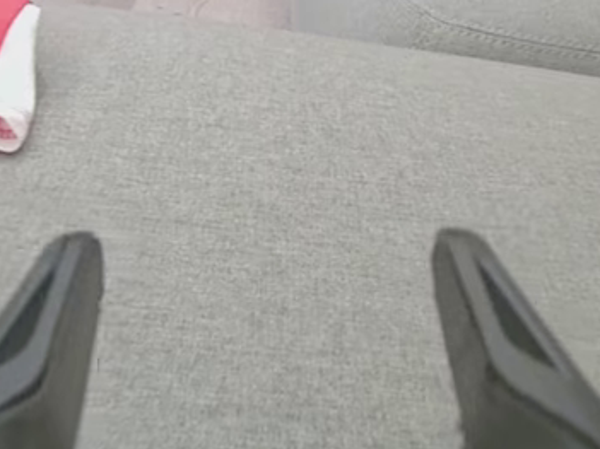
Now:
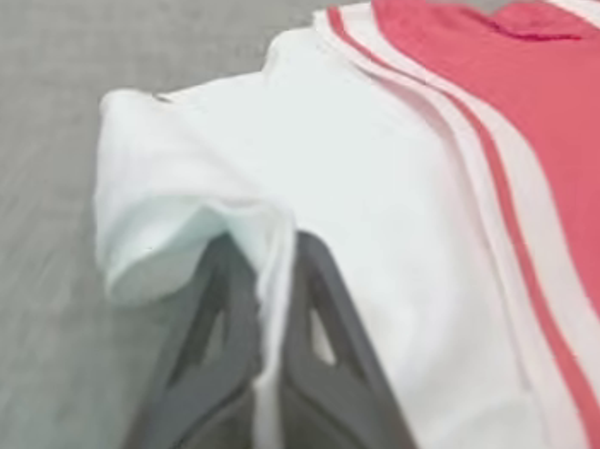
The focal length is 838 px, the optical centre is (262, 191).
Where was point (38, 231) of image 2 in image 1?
[186, 341]
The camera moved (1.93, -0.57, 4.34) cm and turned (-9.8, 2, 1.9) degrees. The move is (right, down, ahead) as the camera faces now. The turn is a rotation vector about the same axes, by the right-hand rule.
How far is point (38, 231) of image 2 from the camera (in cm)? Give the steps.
In image 1: (186, 341)
Lens distortion: small
With the camera's turn undone = (186, 341) rotated by (9.8, -2, -1.9) degrees = (160, 199)
Parallax in x = 160 - 38 = 122 px
Pixels from centre = 160 - 262 = -102 px
Depth = (focal length * move right - pixels from centre * move ahead) / parallax = (838 * 1.93 - (-102) * 4.34) / 122 = (1617.34 - (-442.68)) / 122 = 2060.02 / 122 = 16.9 cm
